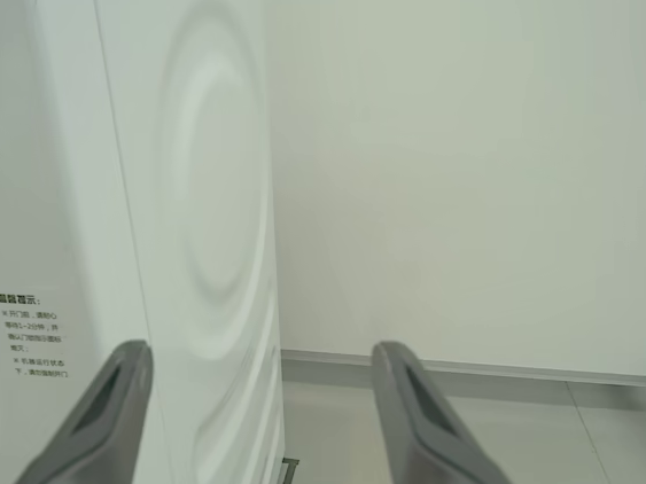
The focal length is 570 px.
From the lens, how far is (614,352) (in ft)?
3.050

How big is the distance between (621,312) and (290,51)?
62.2cm

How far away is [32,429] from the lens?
273 millimetres

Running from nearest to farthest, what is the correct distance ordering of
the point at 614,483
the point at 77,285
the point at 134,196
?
the point at 77,285 < the point at 134,196 < the point at 614,483

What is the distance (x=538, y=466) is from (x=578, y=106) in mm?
503

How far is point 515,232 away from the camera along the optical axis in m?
0.889

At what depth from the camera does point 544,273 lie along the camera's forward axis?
35.56 inches

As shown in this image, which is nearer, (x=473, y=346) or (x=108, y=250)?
(x=108, y=250)

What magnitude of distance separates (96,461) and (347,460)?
2.708ft

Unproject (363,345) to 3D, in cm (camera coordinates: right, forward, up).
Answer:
(6.6, 96.8, -17.5)

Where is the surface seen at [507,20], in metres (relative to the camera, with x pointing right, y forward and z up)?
(0.226, 0.811, 0.275)

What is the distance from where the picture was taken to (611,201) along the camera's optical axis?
86.4 cm

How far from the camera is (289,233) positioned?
922 millimetres

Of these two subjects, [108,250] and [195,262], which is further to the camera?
[195,262]

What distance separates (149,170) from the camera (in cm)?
32.2

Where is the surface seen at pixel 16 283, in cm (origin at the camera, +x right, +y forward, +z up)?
(-14.5, 25.0, -1.8)

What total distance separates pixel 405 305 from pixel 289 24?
1.469 feet

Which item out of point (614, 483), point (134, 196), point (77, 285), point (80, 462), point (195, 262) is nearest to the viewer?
point (80, 462)

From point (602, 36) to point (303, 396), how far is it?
67.9cm

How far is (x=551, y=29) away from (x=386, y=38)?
0.204 m

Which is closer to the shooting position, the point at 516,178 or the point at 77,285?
the point at 77,285

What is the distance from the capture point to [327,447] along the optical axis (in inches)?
34.09

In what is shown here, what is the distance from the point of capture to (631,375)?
939mm
